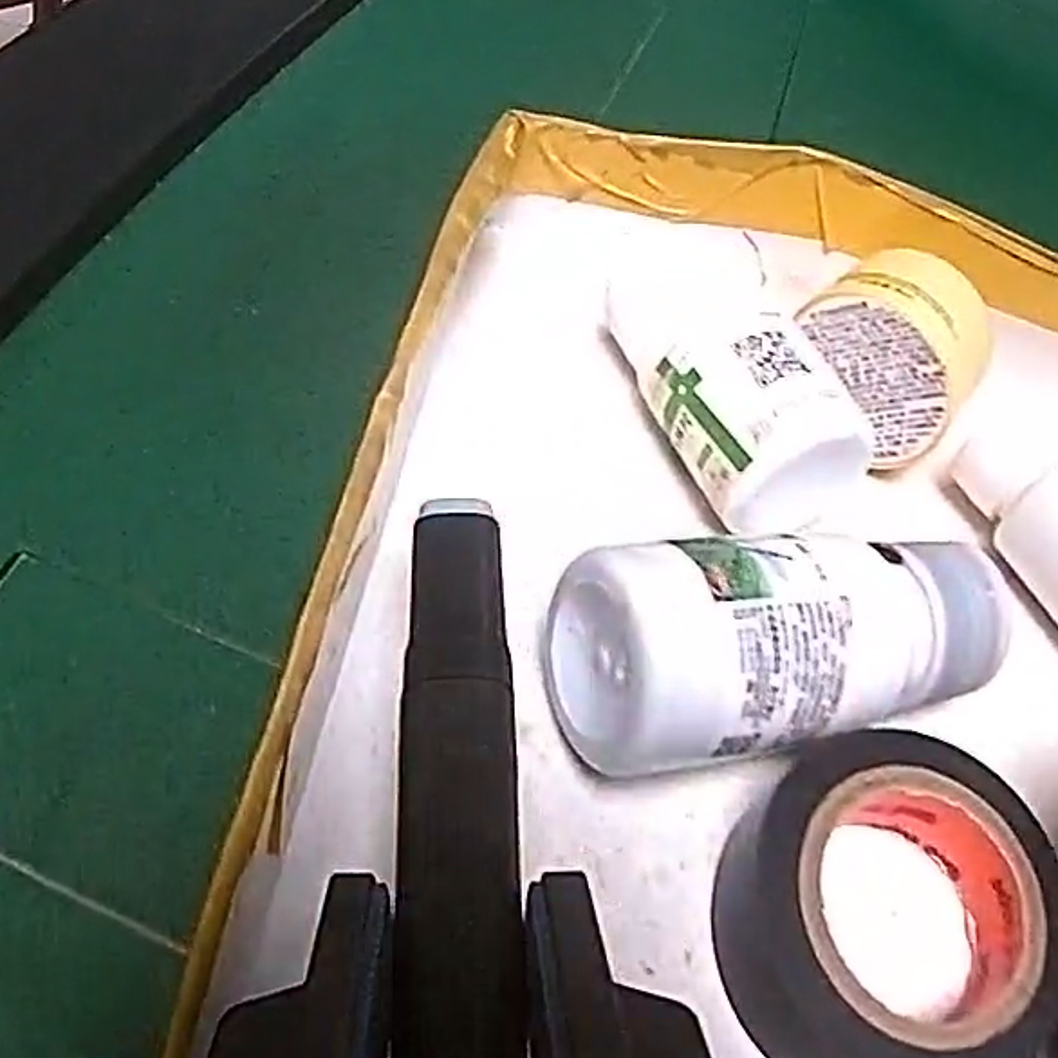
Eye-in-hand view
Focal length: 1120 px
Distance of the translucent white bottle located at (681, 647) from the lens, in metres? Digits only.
0.150

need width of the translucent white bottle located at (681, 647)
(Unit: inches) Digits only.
1.2

